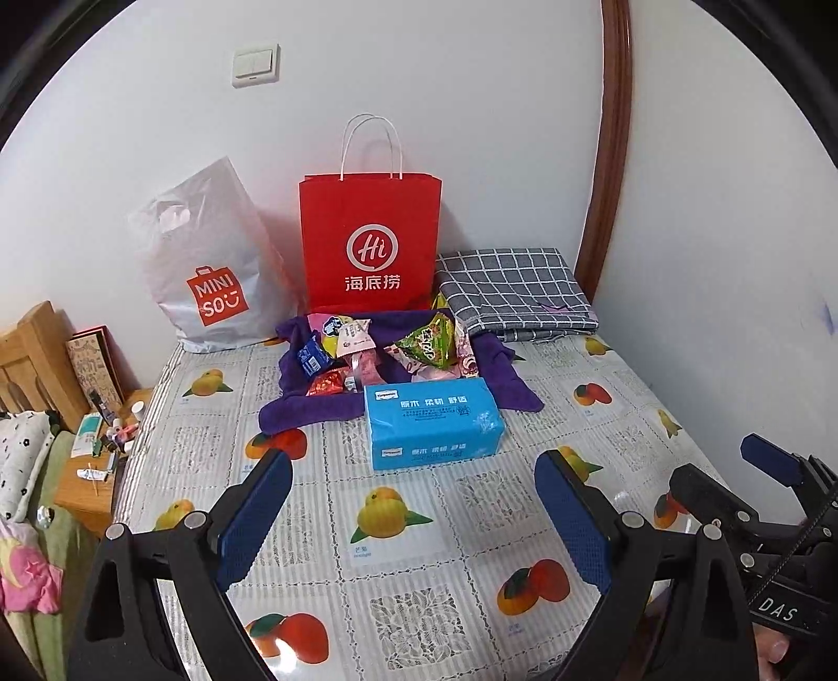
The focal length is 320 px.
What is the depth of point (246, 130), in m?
0.41
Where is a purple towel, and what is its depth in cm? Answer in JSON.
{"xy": [295, 410], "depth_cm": 38.7}
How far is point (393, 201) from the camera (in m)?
0.46
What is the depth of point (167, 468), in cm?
31.2
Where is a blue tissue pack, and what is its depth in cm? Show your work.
Location: (429, 421)
Opposite edges: (368, 429), (498, 413)
Size in the image = √((498 - 368)² + (429 - 413)²) = 131 px
Real size ≈ 15.0 cm
Depth = focal length · real size / size in the image = 320 · 15.0 / 131 = 36.6 cm
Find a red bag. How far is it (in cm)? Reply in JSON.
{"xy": [371, 228], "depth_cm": 47.6}
